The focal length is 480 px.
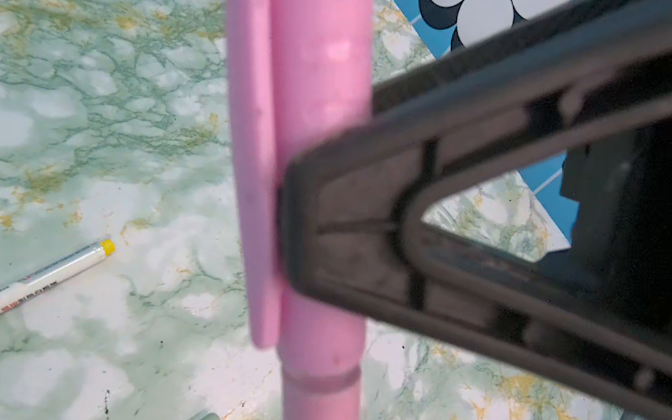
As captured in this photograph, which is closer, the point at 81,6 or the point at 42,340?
the point at 42,340

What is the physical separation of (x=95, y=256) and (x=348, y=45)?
0.882ft

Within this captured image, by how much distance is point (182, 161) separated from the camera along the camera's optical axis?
1.160ft

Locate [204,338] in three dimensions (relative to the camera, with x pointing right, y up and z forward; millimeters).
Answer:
(-83, -76, 291)

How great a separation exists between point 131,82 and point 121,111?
0.031 m

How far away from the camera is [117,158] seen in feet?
1.064

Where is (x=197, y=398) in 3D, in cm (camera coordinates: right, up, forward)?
(-8.2, -10.4, 27.0)

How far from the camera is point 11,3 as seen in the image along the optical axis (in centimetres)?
34.2

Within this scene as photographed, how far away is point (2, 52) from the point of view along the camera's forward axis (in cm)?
31.8

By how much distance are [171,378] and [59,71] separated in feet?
0.714

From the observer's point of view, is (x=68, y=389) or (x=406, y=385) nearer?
(x=68, y=389)

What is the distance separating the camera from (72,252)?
0.276 metres

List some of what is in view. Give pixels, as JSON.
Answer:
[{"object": "pink cap", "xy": [296, 82]}]

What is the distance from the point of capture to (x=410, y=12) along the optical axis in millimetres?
750

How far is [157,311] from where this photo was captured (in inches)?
11.18

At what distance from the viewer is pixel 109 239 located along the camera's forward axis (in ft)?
0.930

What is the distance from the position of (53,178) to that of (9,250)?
5.3 centimetres
